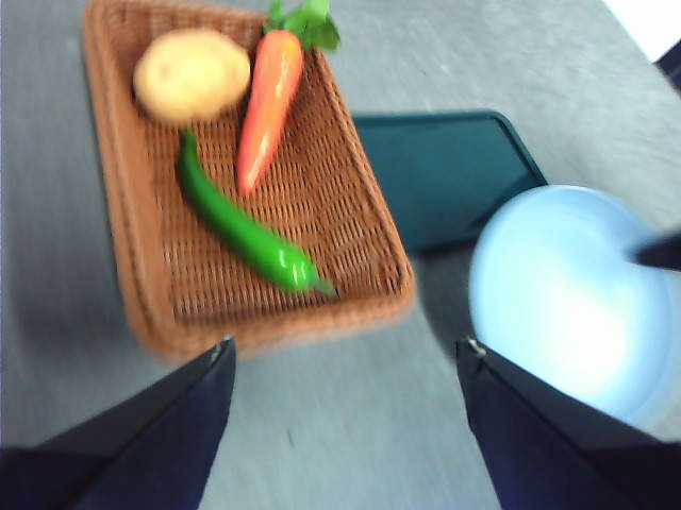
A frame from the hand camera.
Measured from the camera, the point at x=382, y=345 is 0.39 m away.
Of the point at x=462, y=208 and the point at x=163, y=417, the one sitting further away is the point at x=462, y=208.
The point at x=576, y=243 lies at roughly 0.43 m from the camera.
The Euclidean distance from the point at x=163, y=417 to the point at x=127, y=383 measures 0.25 m.
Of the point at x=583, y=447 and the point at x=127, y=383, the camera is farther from the point at x=127, y=383.
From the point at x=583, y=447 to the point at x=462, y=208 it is 0.44 m.
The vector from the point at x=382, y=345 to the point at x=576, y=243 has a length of 0.20 m.
